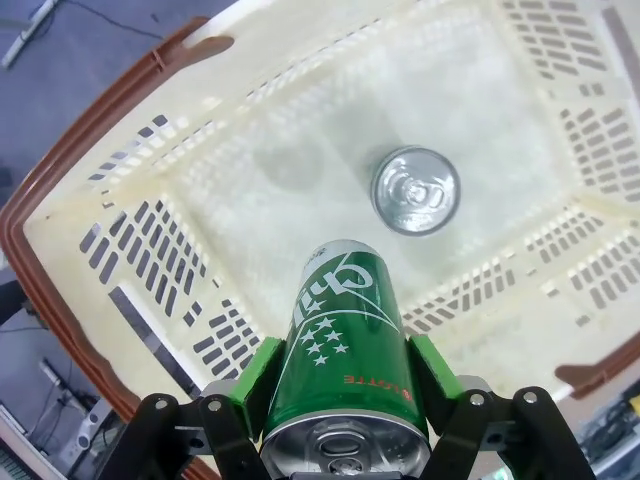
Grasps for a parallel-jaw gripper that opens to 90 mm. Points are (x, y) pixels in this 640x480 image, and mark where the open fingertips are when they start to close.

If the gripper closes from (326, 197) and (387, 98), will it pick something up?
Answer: No

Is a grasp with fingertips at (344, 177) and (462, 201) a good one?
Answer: Yes

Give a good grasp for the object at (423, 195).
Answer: [[372, 230], [440, 139]]

